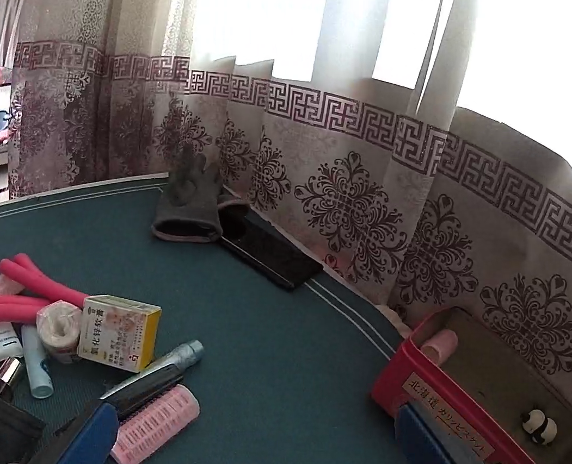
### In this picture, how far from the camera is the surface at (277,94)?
17.5 inches

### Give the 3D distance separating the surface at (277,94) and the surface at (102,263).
12.5 inches

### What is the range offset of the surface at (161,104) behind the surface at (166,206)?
4.7 inches

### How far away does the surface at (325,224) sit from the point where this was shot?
19.3 inches

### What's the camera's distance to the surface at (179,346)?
9.7 inches

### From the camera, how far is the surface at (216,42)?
21.2 inches

